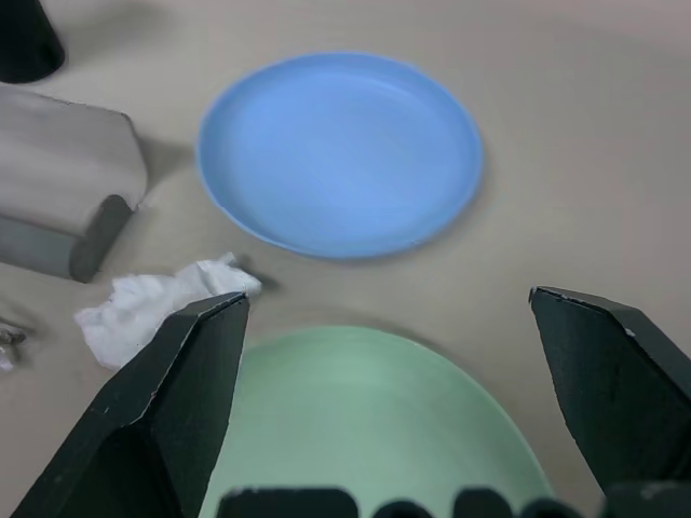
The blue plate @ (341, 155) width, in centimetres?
It's about 18.2 centimetres across.
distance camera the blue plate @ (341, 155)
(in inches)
That's 11.2 inches.
